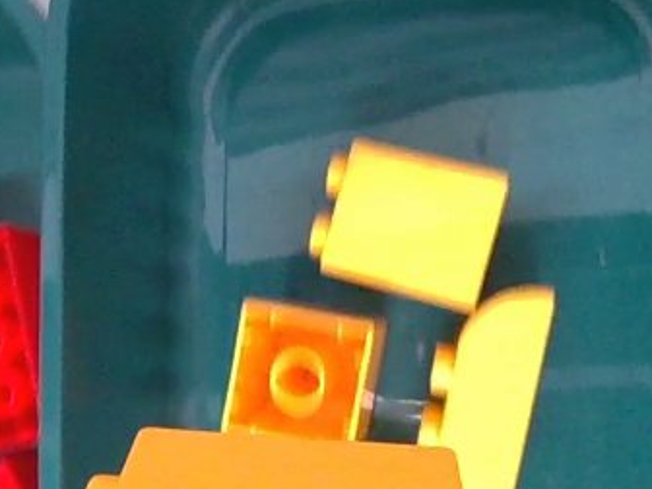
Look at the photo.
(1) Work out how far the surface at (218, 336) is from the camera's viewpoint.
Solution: Approximately 229 millimetres.
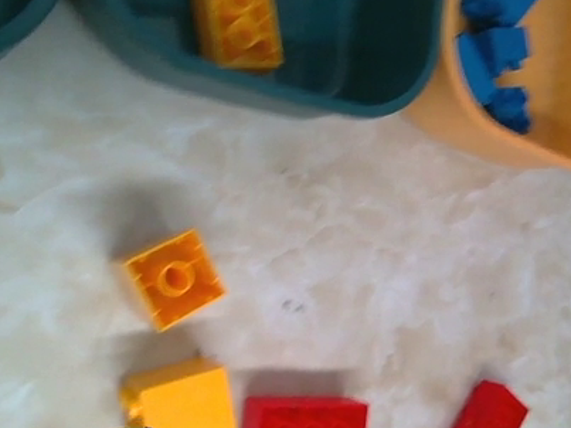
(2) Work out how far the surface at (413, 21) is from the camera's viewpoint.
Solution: Approximately 280 millimetres.
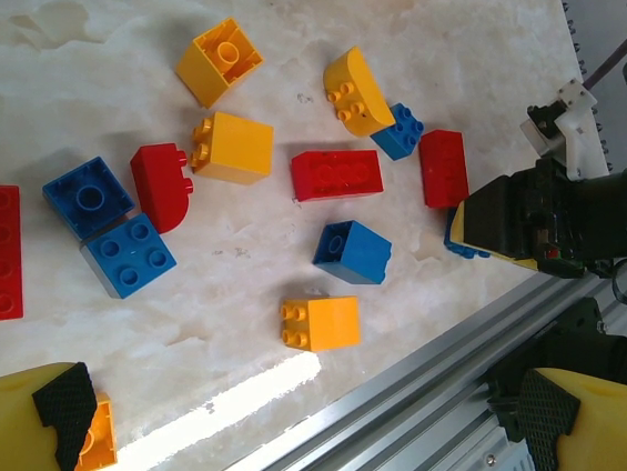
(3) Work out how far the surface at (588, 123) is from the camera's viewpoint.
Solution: Approximately 555 millimetres.
